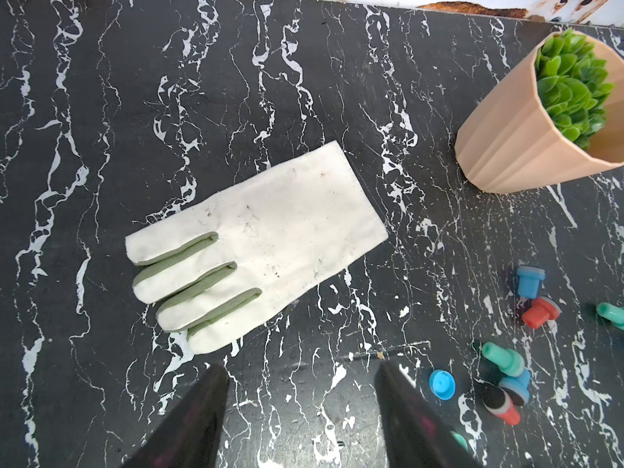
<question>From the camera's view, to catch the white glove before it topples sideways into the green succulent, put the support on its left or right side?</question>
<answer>right</answer>
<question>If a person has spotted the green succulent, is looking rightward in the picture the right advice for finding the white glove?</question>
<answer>no</answer>
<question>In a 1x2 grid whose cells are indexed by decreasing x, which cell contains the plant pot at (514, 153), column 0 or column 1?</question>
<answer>column 0</answer>
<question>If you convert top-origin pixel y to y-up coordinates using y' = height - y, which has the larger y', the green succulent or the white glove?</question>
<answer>the green succulent</answer>
